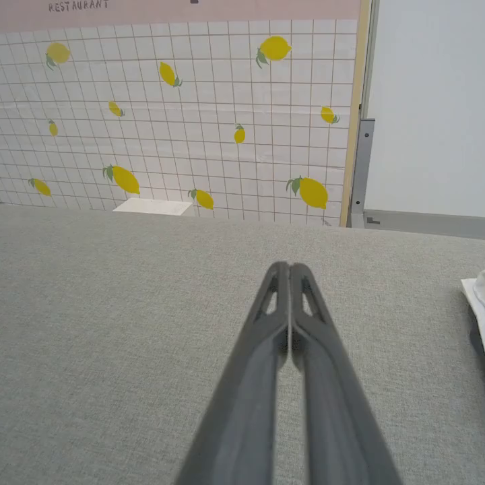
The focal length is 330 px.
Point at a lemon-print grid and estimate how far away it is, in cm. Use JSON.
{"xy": [171, 139], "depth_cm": 90.0}
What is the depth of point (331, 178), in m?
0.86
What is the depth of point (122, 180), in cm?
100.4
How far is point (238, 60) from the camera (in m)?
0.76
